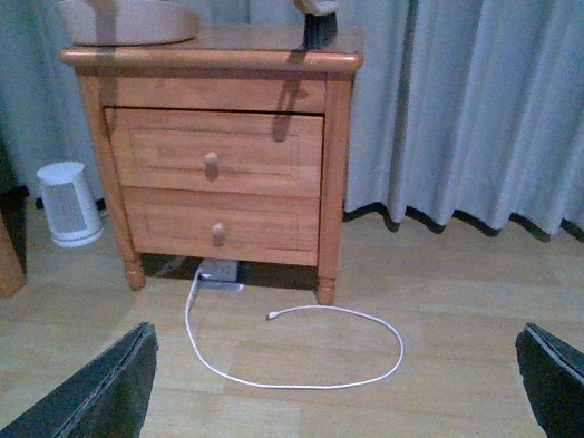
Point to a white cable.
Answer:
(309, 387)

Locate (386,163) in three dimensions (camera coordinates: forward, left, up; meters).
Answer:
(1.114, -0.235, 0.139)

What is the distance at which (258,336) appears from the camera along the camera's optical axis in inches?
34.30

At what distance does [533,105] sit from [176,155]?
752mm

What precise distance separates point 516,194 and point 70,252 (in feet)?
3.736

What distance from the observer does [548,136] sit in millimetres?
1013

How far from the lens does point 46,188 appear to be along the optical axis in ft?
3.384

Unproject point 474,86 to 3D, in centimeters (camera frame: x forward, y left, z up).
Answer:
(93.7, -38.3, 27.8)

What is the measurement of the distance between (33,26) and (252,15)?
1.686 ft

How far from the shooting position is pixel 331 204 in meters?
0.788

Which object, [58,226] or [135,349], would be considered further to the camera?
[58,226]

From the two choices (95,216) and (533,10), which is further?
(95,216)

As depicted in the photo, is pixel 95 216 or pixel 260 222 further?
pixel 95 216

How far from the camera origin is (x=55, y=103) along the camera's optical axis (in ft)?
3.658

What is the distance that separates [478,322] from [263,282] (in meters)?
0.477

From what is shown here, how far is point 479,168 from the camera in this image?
42.38 inches

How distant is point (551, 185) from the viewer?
3.398 ft

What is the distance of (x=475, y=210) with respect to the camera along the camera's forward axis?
3.682 ft
